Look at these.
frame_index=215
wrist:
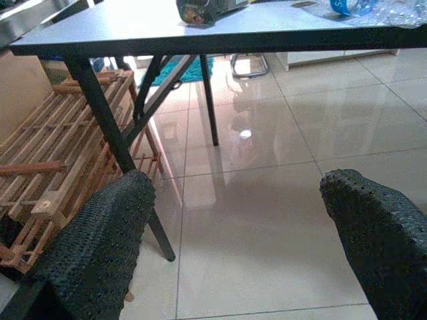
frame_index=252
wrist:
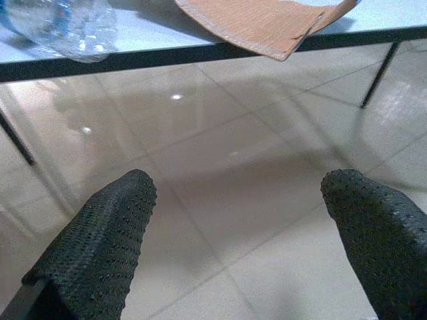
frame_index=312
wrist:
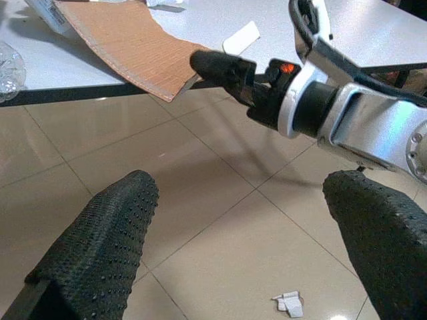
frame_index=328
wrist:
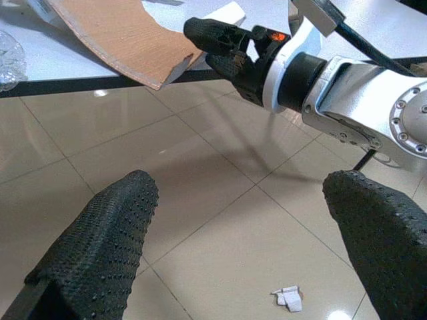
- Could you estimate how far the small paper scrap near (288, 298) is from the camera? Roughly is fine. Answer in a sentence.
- From the viewpoint of this photo, the small paper scrap near (288, 298) is 79 cm away.
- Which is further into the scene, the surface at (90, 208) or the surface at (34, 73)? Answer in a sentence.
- As for the surface at (90, 208) and the surface at (34, 73), the farther away is the surface at (34, 73).
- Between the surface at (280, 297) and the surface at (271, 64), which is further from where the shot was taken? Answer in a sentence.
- Of the surface at (271, 64) and the surface at (280, 297), the more distant from the viewpoint is the surface at (280, 297).
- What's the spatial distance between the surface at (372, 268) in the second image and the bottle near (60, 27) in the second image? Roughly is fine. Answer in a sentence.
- Going straight from the surface at (372, 268) in the second image to the bottle near (60, 27) in the second image covers 22 cm.
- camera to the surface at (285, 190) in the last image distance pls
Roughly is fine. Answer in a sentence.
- Seen from the camera, the surface at (285, 190) in the last image lies at a depth of 103 cm.
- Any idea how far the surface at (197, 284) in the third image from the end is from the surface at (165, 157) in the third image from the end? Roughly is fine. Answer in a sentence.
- A straight line from the surface at (197, 284) in the third image from the end to the surface at (165, 157) in the third image from the end would be 44 cm long.
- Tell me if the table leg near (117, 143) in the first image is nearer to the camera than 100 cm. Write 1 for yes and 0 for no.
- 1
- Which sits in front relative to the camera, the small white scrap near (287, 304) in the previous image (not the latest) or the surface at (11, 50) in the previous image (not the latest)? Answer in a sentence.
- Between the small white scrap near (287, 304) in the previous image (not the latest) and the surface at (11, 50) in the previous image (not the latest), the lens is nearest to the surface at (11, 50) in the previous image (not the latest).
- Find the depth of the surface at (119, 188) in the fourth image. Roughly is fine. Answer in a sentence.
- In camera coordinates, the surface at (119, 188) in the fourth image has a depth of 8 cm.
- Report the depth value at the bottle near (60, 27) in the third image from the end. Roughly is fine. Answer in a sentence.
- The bottle near (60, 27) in the third image from the end sits 19 cm from the camera.
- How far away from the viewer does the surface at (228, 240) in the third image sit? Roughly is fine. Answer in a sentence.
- Seen from the camera, the surface at (228, 240) in the third image lies at a depth of 87 cm.
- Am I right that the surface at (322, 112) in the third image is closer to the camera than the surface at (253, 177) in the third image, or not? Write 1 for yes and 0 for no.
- 1
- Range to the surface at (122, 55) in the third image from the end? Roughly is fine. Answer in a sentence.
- The surface at (122, 55) in the third image from the end lies at roughly 21 cm from the camera.
